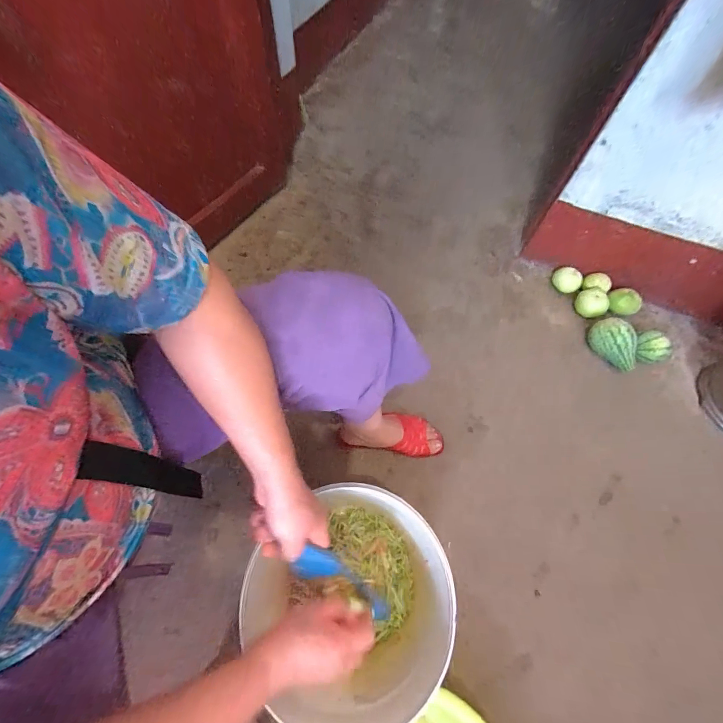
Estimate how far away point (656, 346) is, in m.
0.804
